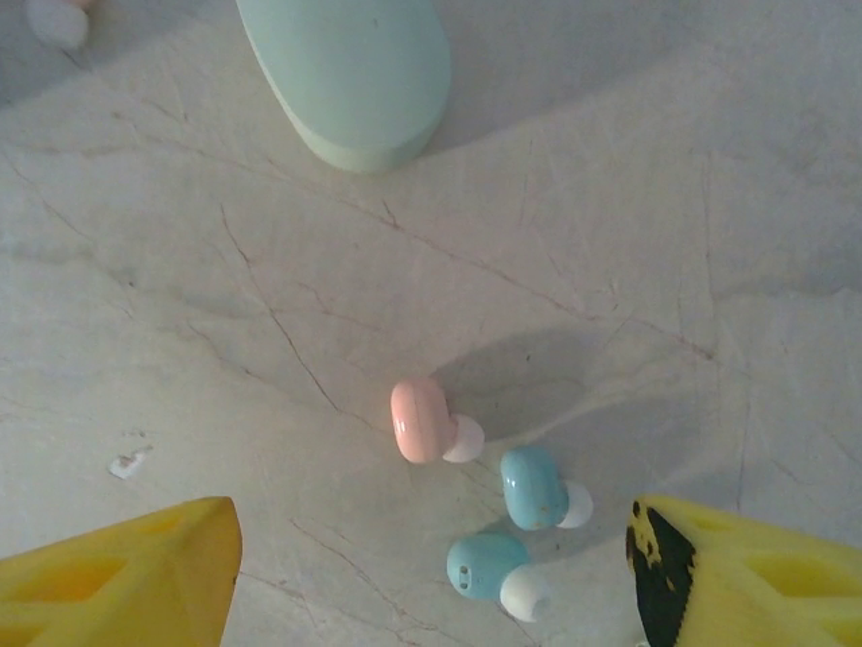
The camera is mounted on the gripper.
Using the pale-blue pebble-shaped case at column 357, row 70 as the anchor, which vertical direction in the image is the tiny pale-pink glossy earbud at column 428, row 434? Answer up or down.
Down
As pictured, are the gripper fingers to the left or the right of the pale-blue pebble-shaped case at column 357, row 70?
Right
